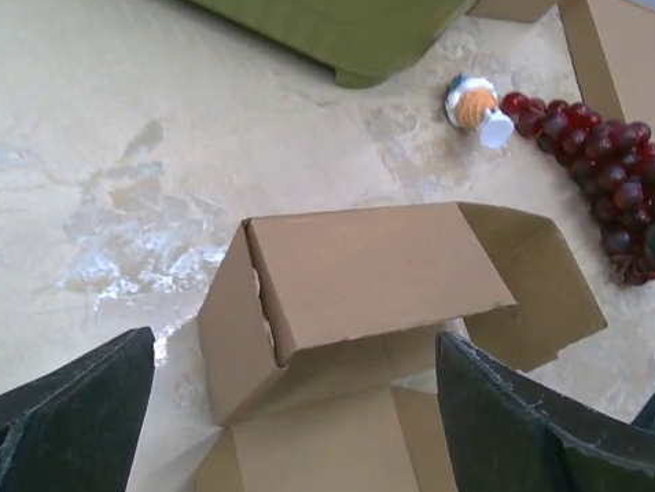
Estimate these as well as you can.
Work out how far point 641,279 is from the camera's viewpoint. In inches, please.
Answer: 16.7 inches
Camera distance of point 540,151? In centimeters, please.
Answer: 46.5 centimeters
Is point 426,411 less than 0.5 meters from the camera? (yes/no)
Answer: yes
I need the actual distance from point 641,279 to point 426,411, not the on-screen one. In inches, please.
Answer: 8.9 inches
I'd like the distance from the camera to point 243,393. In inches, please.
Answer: 8.8 inches
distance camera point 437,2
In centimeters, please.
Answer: 31.3 centimeters
